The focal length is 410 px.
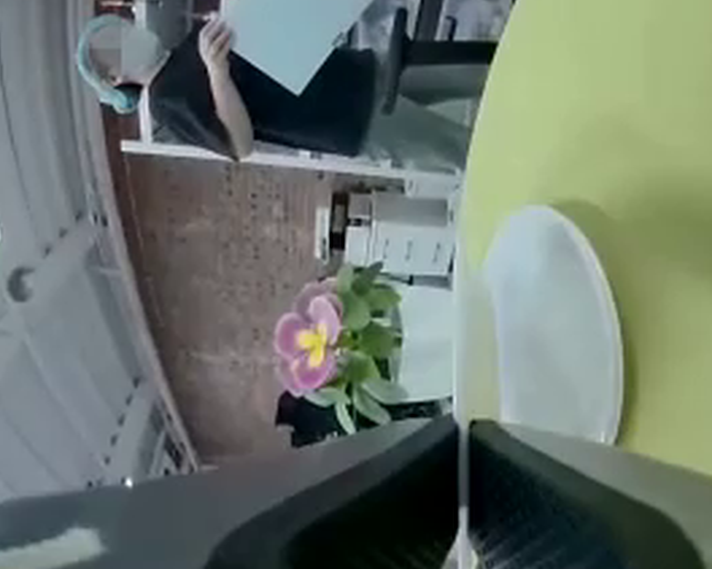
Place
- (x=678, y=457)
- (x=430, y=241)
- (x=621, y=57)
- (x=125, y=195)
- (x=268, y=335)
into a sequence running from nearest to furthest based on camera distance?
(x=678, y=457), (x=621, y=57), (x=430, y=241), (x=125, y=195), (x=268, y=335)

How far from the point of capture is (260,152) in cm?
206.1

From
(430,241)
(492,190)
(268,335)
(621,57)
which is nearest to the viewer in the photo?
(621,57)

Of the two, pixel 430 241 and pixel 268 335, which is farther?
pixel 268 335

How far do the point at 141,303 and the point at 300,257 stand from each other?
59.79 inches

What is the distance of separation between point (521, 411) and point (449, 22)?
5.597ft

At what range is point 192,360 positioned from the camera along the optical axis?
13.059 feet

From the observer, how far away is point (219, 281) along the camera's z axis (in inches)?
132.48

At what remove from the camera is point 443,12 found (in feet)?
4.703

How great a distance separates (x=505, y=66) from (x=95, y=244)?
11.474ft

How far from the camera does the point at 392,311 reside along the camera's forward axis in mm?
277

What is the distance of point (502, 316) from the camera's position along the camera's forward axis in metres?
0.233

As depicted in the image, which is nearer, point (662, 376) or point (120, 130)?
point (662, 376)

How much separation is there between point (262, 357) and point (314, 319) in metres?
3.776

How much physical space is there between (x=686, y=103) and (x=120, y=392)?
181.46 inches

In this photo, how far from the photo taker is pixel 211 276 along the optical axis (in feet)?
10.920

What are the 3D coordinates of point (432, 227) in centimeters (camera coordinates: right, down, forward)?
(45.0, -33.5, 239.3)

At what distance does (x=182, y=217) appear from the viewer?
299.9cm

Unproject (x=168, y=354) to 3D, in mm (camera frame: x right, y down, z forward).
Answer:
(-1785, 679, 3952)

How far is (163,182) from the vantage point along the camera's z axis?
2831mm

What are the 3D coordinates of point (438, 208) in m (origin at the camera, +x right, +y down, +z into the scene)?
(0.510, -0.477, 2.523)

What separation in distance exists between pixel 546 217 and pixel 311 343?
173 millimetres

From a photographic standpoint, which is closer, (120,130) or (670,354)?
(670,354)
